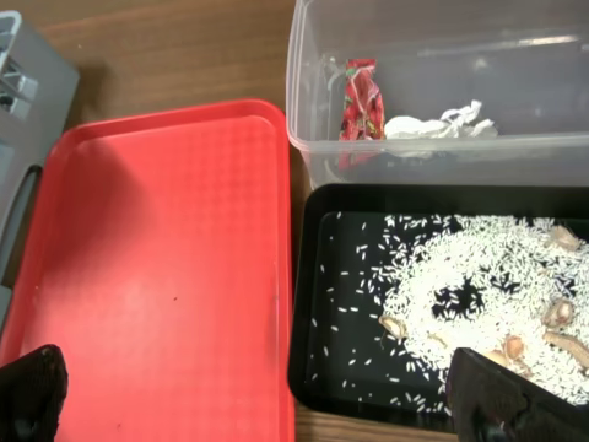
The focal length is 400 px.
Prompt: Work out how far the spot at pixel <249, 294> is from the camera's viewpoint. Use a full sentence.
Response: From the lens, the spot at pixel <249, 294> is about 37.2 cm away.

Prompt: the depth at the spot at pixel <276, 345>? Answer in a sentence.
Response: The camera's distance to the spot at pixel <276, 345> comes out to 35.1 cm.

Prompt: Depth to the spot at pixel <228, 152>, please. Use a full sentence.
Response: Along the camera's viewing axis, the spot at pixel <228, 152> is 43.5 cm out.

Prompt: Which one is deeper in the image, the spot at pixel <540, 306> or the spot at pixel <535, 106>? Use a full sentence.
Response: Of the spot at pixel <535, 106> and the spot at pixel <540, 306>, the camera is farther from the spot at pixel <535, 106>.

